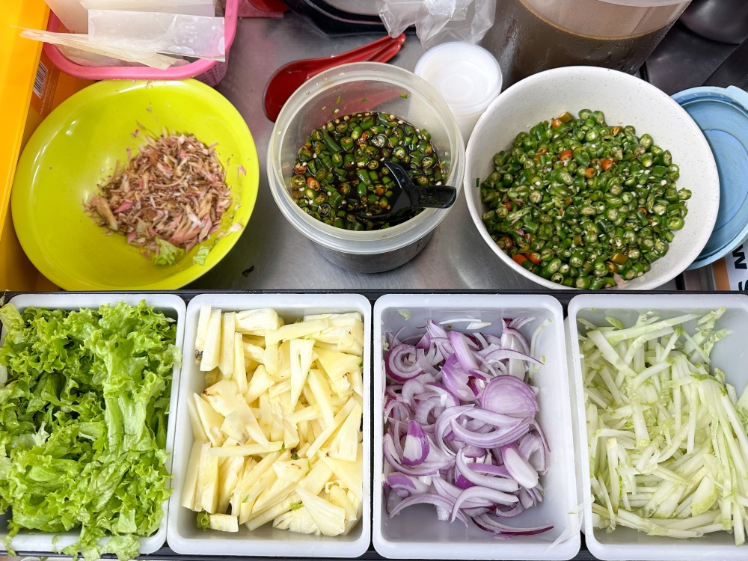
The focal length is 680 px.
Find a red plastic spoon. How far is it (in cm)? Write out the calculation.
Pixel: (319, 65)
Opposite edges: (262, 96), (405, 35)
Apparent span = √((405 − 262)² + (96 − 35)²) = 155 px
Actual span ≈ 13.3 cm
Distance from the camera = focal length × actual span ÷ apparent span = 680 × 13.3 ÷ 155 = 58.3 cm
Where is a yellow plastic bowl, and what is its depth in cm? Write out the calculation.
Pixel: (96, 158)
Opposite edges: (22, 244), (233, 107)
Apparent span = √((233 − 22)² + (244 − 107)²) = 252 px
Actual span ≈ 20.0 cm
Distance from the camera = focal length × actual span ÷ apparent span = 680 × 20.0 ÷ 252 = 54.0 cm
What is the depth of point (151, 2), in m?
0.531
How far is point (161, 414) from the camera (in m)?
0.444
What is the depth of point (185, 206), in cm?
55.0
